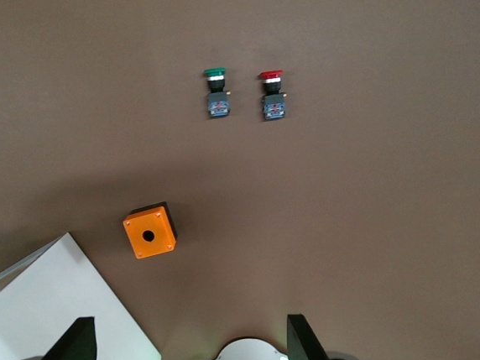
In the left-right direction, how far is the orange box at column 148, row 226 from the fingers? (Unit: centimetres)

left by 10.1

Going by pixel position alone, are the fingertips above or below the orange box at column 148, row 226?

below

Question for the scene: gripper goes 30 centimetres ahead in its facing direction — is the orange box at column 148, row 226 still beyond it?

yes

